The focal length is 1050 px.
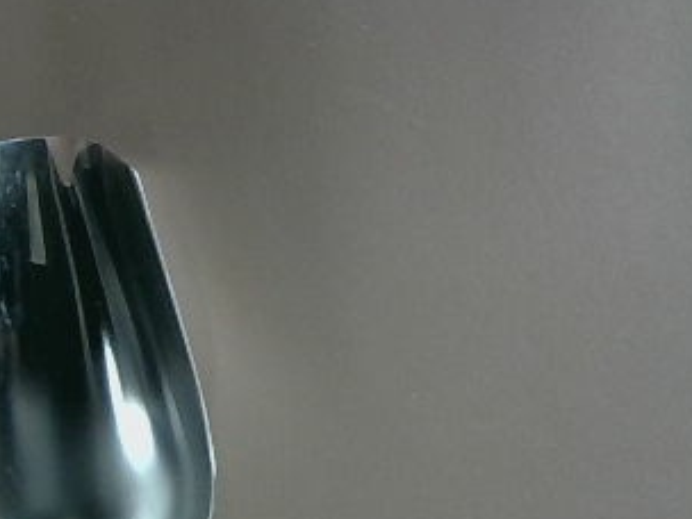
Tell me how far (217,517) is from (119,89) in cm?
13.4

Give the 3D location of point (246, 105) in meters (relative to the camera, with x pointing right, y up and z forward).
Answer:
(-0.030, 0.047, 0.318)

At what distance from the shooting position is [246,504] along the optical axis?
0.33 metres

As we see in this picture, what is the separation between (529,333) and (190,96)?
0.13m

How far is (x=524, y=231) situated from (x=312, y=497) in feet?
0.34

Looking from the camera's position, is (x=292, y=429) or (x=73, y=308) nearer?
(x=73, y=308)

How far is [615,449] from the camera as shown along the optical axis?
0.33m

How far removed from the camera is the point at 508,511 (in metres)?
0.33

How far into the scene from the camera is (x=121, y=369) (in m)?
0.30

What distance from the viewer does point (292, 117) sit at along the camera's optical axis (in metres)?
0.32

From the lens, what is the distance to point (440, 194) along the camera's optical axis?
32.3 centimetres

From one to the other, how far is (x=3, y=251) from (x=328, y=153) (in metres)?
0.10

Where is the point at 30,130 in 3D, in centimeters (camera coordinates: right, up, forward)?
(-9.4, 3.8, 31.4)

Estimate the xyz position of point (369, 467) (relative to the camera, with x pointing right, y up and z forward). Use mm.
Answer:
(7, -64, 328)

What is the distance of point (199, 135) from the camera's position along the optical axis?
318 millimetres

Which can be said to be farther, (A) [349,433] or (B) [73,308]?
(A) [349,433]

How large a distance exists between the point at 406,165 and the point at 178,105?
7.1 cm

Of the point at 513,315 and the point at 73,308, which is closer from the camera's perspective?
the point at 73,308

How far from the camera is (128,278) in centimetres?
30.7

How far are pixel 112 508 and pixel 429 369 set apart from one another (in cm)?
10.2

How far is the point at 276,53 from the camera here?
31.7 cm
